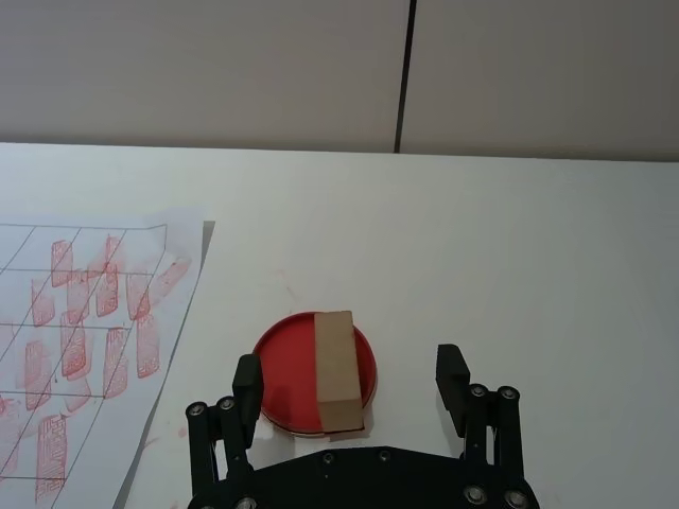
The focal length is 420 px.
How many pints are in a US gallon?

Eight pints

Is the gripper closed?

No, its two fingers are wide apart.

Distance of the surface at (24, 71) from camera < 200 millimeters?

no

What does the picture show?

A white table holds a round red dish with a tan rectangular block on it, with paper covered in grid lines and reddish marks to the left and a black two-fingered gripper in front.

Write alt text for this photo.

A black gripper reaches toward a tan block on a round red dish, beside a sheet of paper with a hand-drawn grid and red marks.

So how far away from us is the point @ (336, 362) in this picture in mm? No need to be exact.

174 millimeters

